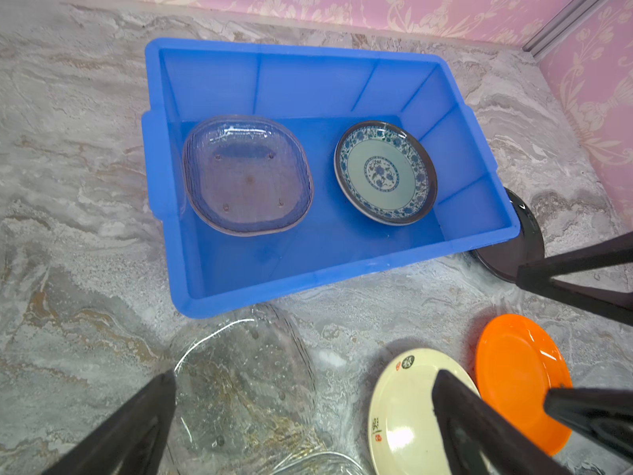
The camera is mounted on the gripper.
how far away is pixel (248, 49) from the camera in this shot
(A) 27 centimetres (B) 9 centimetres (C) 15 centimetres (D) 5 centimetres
A
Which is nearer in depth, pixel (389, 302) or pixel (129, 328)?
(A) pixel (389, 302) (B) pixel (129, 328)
B
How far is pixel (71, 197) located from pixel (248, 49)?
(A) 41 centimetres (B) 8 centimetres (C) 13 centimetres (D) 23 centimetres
D
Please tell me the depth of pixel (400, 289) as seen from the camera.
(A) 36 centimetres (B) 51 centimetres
A
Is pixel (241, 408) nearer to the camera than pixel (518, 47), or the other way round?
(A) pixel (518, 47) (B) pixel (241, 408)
B
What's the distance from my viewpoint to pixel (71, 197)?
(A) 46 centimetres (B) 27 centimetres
B
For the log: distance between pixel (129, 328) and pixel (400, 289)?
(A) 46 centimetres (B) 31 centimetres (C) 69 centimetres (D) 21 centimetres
B
